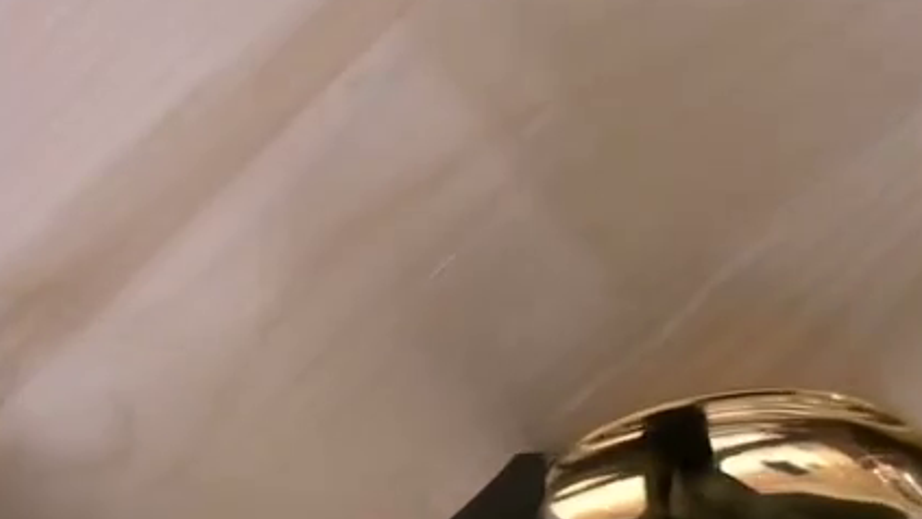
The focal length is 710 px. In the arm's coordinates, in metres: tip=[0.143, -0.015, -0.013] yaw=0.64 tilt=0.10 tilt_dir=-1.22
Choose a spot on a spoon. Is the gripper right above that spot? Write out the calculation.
Spoon: at (796, 459)
Spot straight below the gripper: (604, 490)
Gap right in the image ≈ 0.026 m
Gap up in the image ≈ 0.010 m
Image right, in the arm's axes = (cos(yaw), sin(yaw)) = (cos(0.64), sin(0.64)) = (0.802, 0.597)
Image up, in the arm's axes = (-sin(yaw), cos(yaw)) = (-0.597, 0.802)
Move = gap right × image right + gap up × image up = 0.026 × (0.802, 0.597) + 0.010 × (-0.597, 0.802) = (0.015, 0.024) m
Goal = tip + move = (0.143, -0.015) + (0.015, 0.024) = (0.158, 0.009) m
Distance to move = √(0.015² + 0.024²) = 0.028 m
Lined up (within 0.02 m)? 0.028 ≥ 0.02, so no
